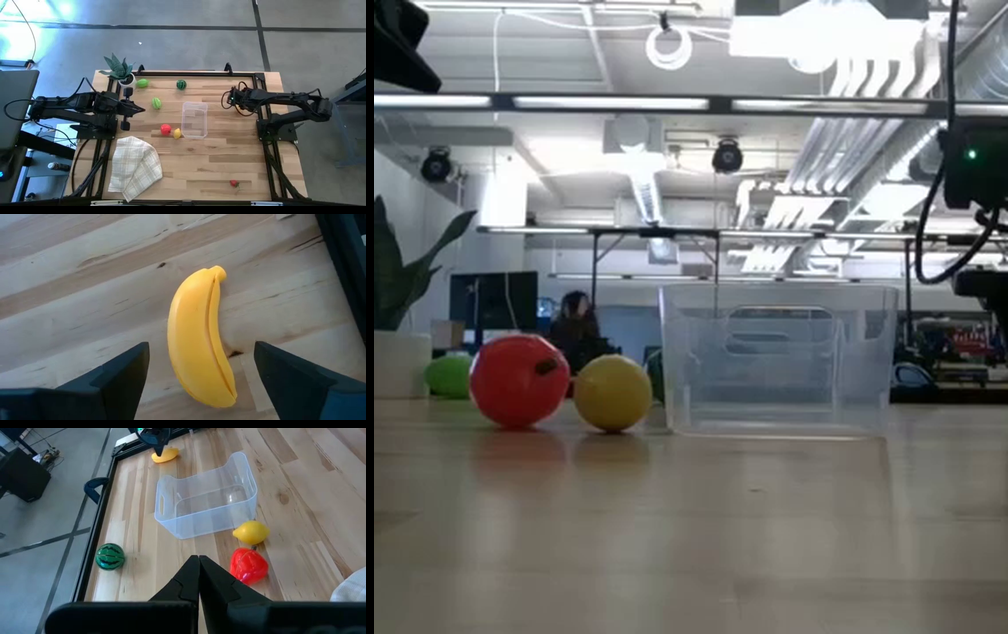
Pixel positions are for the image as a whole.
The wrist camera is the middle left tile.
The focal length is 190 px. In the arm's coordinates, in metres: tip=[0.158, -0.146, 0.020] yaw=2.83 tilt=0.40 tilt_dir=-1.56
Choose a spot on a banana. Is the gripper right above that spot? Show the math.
Banana: at (201, 359)
Spot straight below the gripper: (203, 346)
Error right in the image: about -0.001 m
Error up in the image: about -0.008 m
Image right, in the arm's axes = (cos(yaw), sin(yaw)) = (cos(2.83), sin(2.83)) = (-0.952, 0.307)
Image up, in the arm's axes = (-sin(yaw), cos(yaw)) = (-0.307, -0.952)
Move = error right * image right + error up * image up = -0.001 * (-0.952, 0.307) + (-0.008) * (-0.307, -0.952) = (0.003, 0.007) m
Target = tip + move = (0.158, -0.146) + (0.003, 0.007) = (0.161, -0.139) m
Distance to move = sqrt(0.003^2 + 0.007^2) = 0.008 m
Lined up (within 0.02 m)? 0.008 < 0.02, so yes
